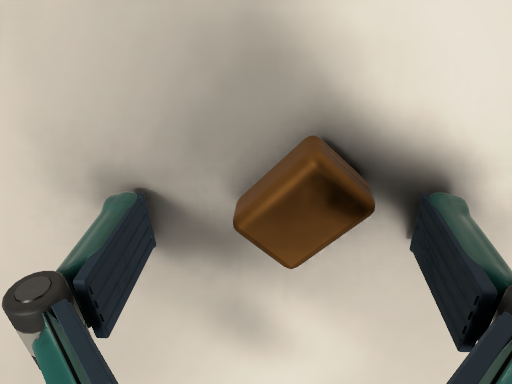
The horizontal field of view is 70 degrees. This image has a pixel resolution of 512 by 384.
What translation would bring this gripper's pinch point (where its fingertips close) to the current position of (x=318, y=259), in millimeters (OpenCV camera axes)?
(17, 17, 13)

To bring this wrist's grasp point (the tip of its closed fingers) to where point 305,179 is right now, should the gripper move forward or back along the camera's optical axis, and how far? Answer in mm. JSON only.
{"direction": "back", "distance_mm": 27}

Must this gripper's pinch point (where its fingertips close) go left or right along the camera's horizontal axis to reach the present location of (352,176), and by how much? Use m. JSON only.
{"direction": "right", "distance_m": 0.021}

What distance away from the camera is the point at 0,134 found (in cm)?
12.9

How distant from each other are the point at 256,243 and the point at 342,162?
3.9cm

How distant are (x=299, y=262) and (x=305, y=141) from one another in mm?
42

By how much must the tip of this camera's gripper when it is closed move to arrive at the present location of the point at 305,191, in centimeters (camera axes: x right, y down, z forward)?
(0.6, -1.0, -2.5)

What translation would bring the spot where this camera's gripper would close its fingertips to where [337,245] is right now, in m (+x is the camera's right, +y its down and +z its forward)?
(0.023, 0.011, 0.009)

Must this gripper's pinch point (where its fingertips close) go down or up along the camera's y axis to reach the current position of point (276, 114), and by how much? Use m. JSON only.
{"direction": "up", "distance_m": 0.035}

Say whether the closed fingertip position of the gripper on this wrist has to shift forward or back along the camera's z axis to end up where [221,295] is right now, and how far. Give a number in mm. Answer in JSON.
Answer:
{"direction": "forward", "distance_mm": 29}

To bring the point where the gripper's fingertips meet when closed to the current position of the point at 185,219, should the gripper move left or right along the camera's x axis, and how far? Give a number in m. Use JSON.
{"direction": "left", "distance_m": 0.036}

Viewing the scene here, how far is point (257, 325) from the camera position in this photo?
0.573ft

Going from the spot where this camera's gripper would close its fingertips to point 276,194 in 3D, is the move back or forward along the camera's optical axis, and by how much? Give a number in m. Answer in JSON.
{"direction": "back", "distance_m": 0.023}

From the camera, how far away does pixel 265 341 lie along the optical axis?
0.181m

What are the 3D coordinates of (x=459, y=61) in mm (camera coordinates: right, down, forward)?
(58, -37, 105)

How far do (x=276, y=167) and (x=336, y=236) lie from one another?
3.0 cm

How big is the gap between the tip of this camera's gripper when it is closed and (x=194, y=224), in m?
0.034

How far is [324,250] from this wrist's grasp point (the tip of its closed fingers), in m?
0.025

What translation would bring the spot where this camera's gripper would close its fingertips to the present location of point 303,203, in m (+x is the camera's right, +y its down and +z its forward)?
(0.006, -0.006, -0.022)

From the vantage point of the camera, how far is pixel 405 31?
0.334 feet
